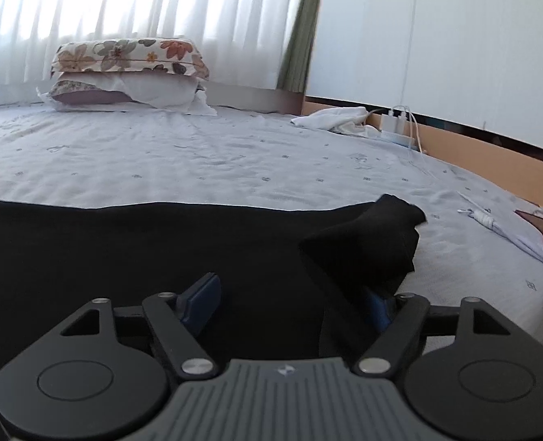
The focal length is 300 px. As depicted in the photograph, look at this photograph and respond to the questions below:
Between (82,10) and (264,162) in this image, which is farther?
(82,10)

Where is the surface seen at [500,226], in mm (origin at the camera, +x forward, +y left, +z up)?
(297, -283, -11)

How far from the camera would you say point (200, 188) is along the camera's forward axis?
339 millimetres

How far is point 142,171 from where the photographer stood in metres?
0.372

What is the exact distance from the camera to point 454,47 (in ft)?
2.450

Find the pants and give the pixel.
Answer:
(128, 248)

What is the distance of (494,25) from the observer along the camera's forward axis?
58.2cm

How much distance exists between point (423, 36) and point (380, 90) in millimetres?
301

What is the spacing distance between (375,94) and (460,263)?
110.1 cm

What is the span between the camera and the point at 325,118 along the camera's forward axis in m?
1.082

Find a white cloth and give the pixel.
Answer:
(332, 118)

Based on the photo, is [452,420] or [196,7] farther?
[196,7]

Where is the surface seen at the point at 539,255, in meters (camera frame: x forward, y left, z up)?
(0.238, -0.298, -0.045)

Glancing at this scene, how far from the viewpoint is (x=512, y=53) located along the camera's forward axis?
0.556 metres

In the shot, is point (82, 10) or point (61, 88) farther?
point (82, 10)

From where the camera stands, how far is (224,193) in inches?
13.10

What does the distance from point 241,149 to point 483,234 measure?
18.20 inches

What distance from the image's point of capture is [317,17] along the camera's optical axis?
1.506 meters

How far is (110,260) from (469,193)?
599 mm
